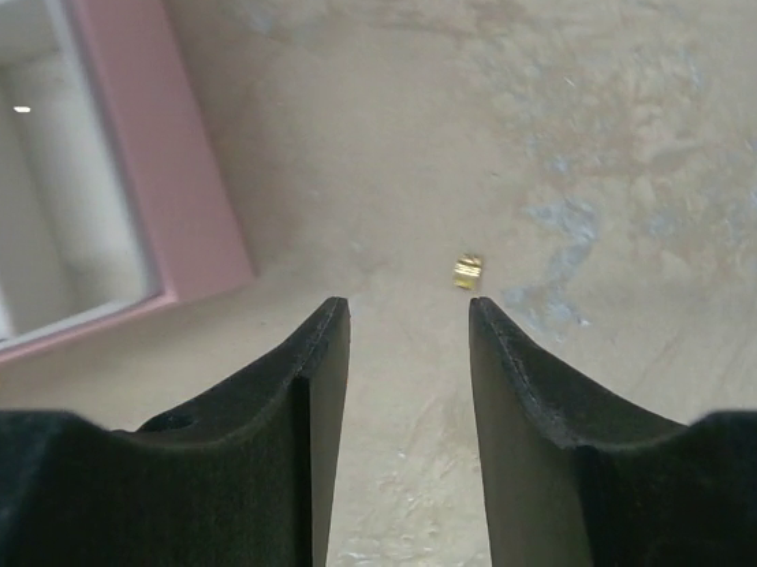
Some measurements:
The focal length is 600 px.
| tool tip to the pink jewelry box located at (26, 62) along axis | 10 centimeters. |
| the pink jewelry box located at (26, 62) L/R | Left. |
